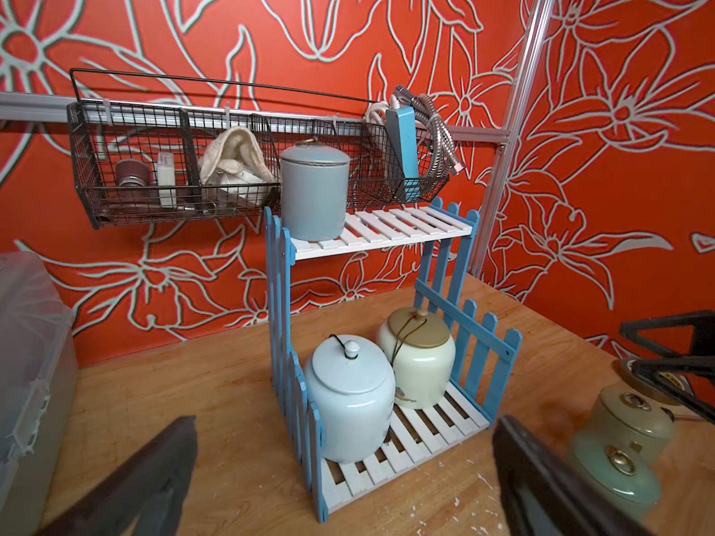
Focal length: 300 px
lens-to-surface at (x=431, y=475) distance: 41.3cm
est. distance the surface at (x=603, y=416) to the surface at (x=443, y=444): 22.7cm
depth reading for the surface at (x=603, y=416): 45.0cm
the surface at (x=6, y=358) camera range: 29.3cm
foreground pick, the surface at (x=129, y=420) vs the surface at (x=283, y=90): the surface at (x=129, y=420)
the surface at (x=129, y=420) ↔ the surface at (x=283, y=90) distance: 54.5cm
